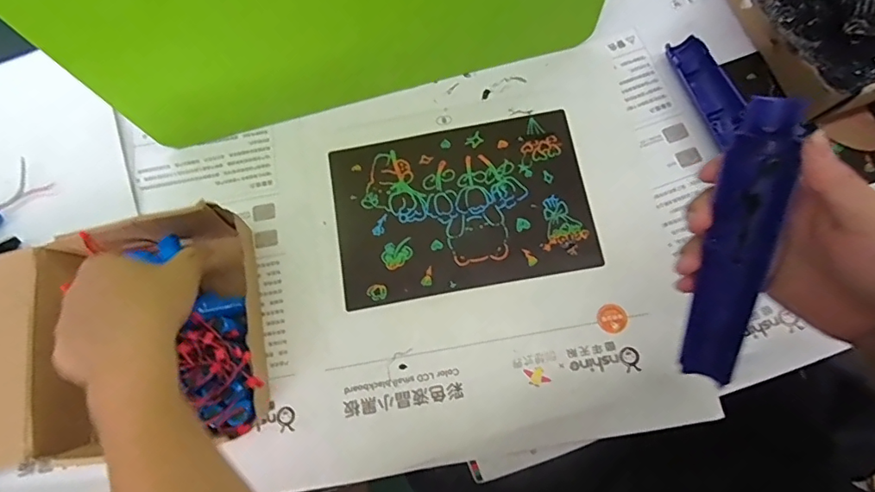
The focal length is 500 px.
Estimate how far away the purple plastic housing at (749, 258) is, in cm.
29.5
